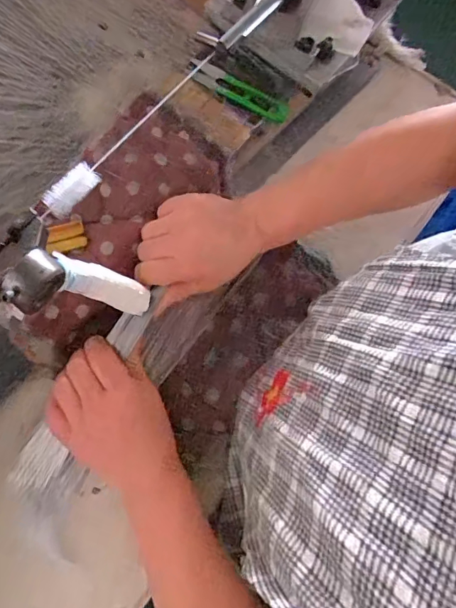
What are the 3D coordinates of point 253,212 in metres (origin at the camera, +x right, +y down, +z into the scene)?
(0.018, -0.084, 0.403)

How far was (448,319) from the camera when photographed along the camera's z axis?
0.876ft

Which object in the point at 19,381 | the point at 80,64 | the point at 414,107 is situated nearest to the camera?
the point at 19,381

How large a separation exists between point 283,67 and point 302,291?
22.6 centimetres

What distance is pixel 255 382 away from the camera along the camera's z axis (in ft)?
1.349

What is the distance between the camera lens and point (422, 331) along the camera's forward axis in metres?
0.273

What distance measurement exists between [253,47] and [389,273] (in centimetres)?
28.0

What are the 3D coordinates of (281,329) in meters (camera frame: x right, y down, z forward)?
(0.044, 0.018, 0.456)

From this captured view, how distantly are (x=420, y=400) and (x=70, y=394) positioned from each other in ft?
0.805

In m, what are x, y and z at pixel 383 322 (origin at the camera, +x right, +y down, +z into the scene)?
(0.087, 0.007, 0.295)

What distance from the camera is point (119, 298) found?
1.174 feet

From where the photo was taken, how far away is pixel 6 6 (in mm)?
424

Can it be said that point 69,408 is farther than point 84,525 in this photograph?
No

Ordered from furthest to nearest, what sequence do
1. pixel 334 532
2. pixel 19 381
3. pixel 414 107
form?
pixel 414 107, pixel 19 381, pixel 334 532

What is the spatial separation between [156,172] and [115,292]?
0.126 metres

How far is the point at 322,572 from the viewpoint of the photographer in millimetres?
246

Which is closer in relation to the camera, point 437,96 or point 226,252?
point 226,252

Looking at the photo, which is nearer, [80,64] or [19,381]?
[19,381]

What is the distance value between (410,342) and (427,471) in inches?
2.63

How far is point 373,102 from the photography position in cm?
54.2

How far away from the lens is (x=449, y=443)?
23.0cm

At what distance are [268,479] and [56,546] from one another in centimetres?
21.8

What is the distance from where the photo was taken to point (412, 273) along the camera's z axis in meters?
0.303
